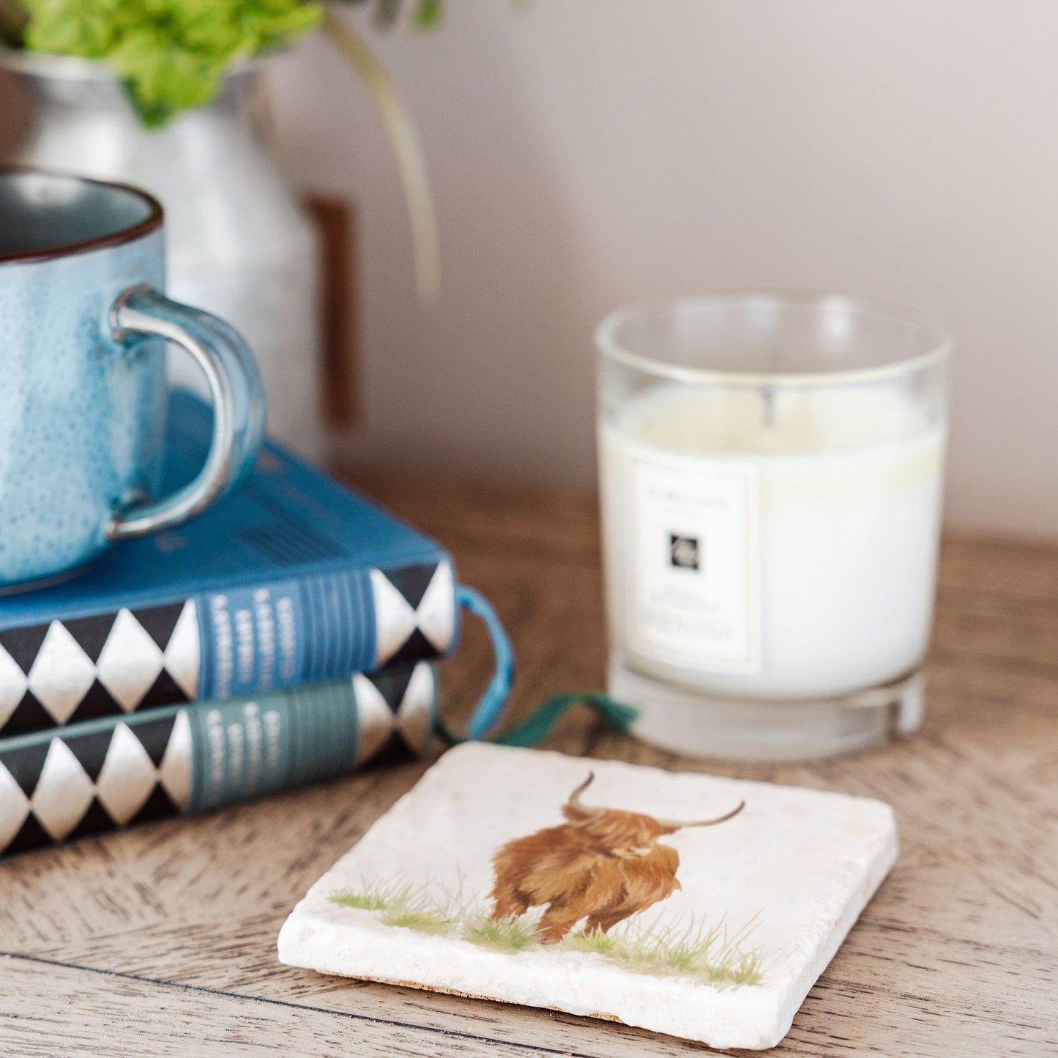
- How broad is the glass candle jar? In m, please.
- 0.08 m.
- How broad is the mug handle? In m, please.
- 0.03 m.
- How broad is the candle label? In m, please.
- 0.03 m.
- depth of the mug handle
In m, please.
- 0.49 m.
